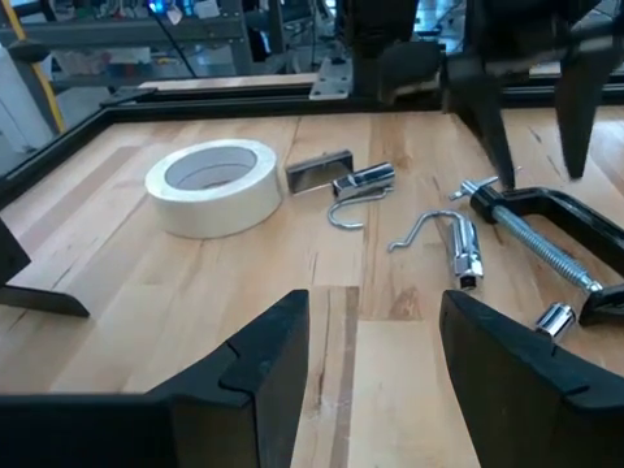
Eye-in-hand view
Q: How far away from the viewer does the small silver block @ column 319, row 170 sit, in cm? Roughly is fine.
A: It's roughly 39 centimeters from the lens.
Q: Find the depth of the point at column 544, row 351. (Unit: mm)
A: It's 69 millimeters away.
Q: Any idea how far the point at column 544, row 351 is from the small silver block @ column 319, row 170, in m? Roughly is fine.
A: approx 0.34 meters
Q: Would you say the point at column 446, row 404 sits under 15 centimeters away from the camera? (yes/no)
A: No
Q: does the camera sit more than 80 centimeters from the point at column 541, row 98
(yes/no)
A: No
